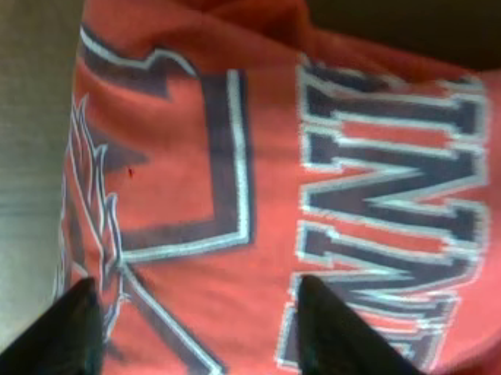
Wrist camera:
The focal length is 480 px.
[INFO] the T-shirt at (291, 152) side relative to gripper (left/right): right
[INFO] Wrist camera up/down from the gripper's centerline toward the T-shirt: up
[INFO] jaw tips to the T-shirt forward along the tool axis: 0.03 meters
